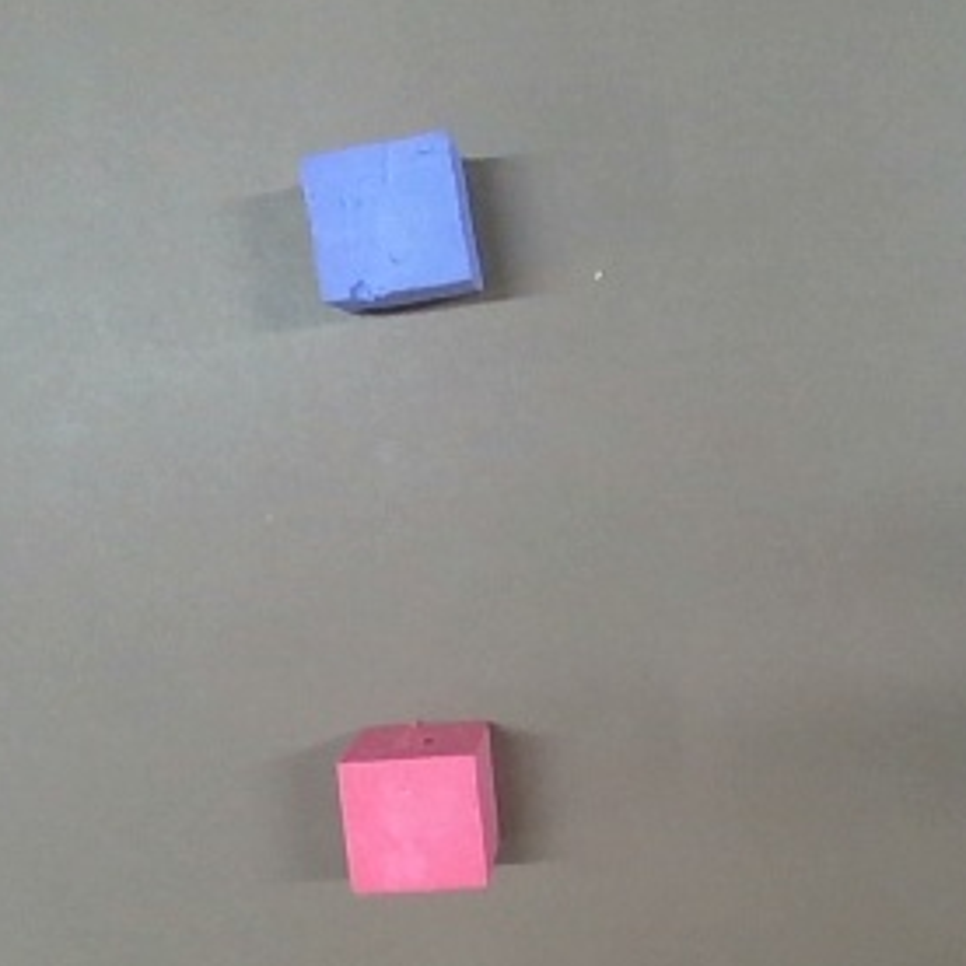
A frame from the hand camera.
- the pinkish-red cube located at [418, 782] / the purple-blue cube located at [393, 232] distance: 9 inches
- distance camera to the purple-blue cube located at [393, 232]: 21 inches
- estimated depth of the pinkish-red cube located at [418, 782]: 22 inches
